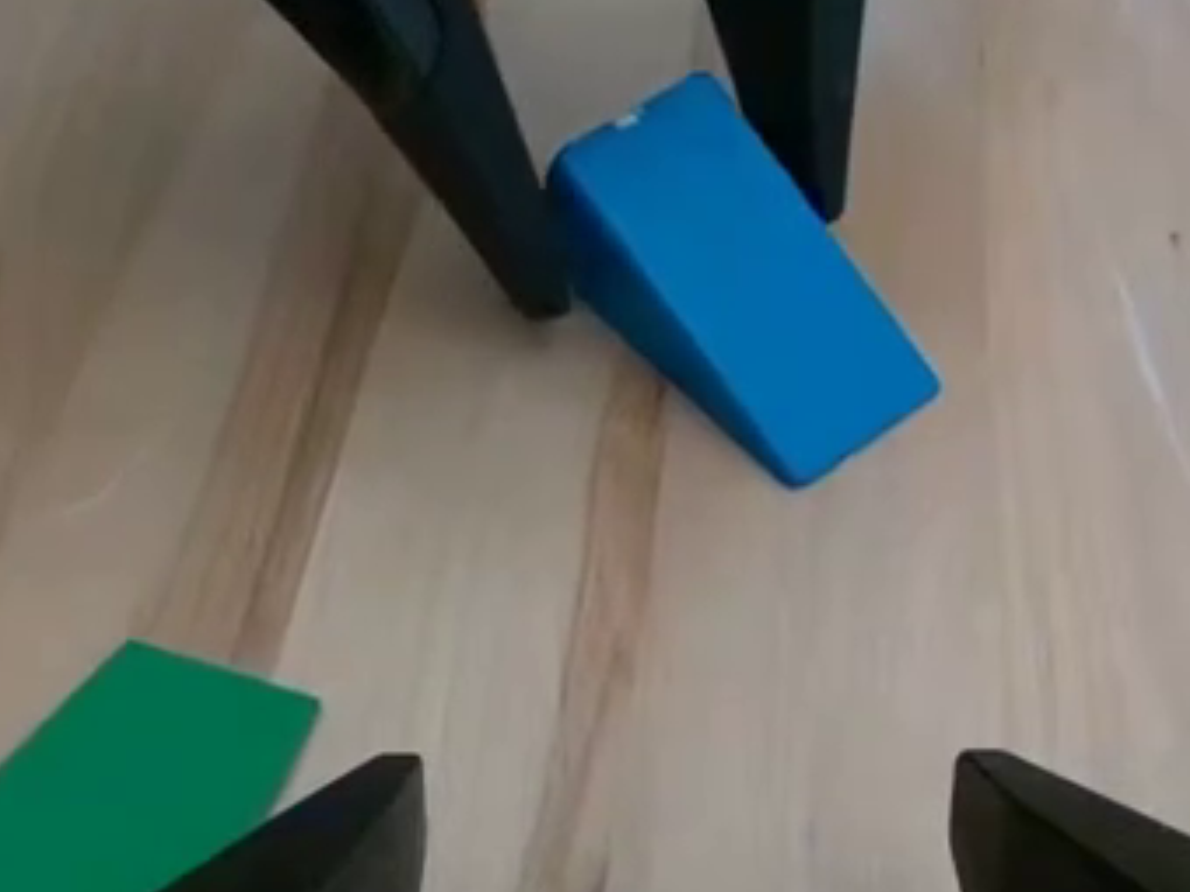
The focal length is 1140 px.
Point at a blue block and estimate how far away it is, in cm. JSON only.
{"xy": [719, 278], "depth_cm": 15.6}
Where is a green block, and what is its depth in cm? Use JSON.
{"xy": [148, 771], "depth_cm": 13.7}
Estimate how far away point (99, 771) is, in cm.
13.6
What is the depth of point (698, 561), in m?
0.153
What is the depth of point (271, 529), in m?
0.160
